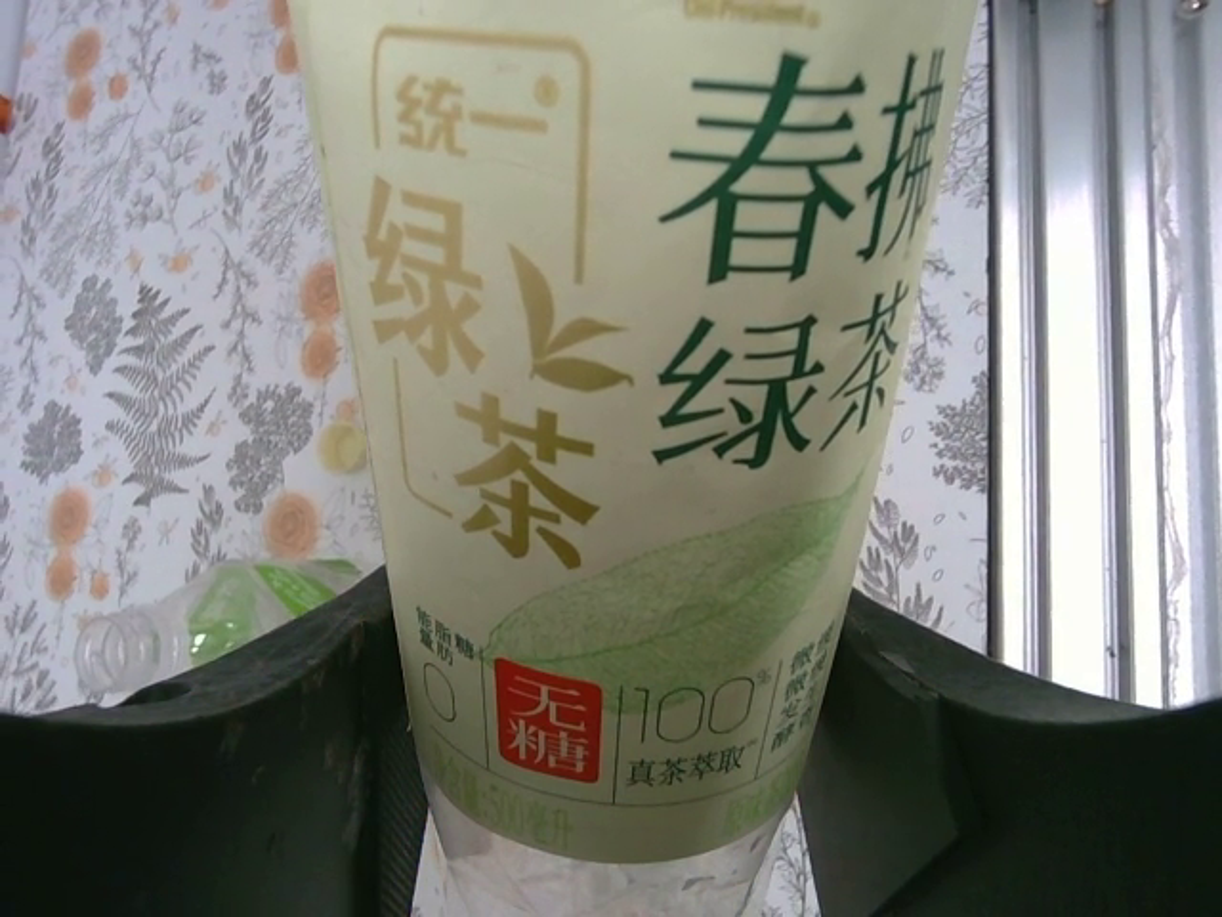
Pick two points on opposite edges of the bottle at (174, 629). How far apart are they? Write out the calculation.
Real size ≈ 12.7 cm
Edge pixels: (78, 672), (333, 560)
Size in pixels = sqrt((333 - 78)^2 + (672 - 560)^2) = 279 px
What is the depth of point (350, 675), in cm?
9.0
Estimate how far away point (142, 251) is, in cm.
52.4
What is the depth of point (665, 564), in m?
0.07
